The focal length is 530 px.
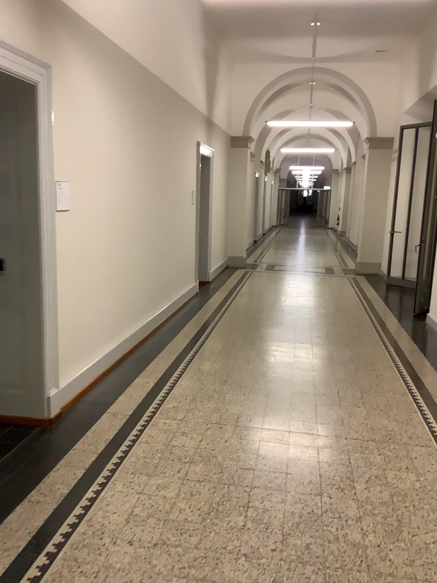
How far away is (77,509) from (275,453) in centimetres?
131

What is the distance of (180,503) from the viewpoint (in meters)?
2.91

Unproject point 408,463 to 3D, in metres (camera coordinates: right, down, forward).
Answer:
(1.22, 1.11, 3.46)

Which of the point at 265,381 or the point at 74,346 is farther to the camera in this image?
the point at 265,381

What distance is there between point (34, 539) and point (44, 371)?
4.69 feet

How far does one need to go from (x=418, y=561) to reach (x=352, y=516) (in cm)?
40

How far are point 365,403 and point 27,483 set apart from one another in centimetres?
267

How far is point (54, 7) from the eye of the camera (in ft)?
11.9

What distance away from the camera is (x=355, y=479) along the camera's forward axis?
3.25m

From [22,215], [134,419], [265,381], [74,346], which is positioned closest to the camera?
[22,215]

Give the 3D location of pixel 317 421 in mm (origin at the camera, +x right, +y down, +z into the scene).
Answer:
(751, 980, 4047)

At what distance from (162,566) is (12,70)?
281 centimetres

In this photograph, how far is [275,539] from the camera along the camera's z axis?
8.69ft

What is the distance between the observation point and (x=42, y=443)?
3.53 m

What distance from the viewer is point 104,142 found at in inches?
181

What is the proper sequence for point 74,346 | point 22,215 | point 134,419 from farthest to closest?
point 74,346 > point 134,419 > point 22,215

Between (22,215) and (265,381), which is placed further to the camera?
(265,381)

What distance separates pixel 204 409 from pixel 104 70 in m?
3.01

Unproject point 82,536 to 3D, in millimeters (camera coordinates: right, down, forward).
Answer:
(-663, 1192, 2615)

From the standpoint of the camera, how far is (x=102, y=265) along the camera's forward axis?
4.70m

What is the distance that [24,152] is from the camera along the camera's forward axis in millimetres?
3522

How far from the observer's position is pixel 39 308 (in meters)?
3.69

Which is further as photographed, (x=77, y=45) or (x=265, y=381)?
(x=265, y=381)
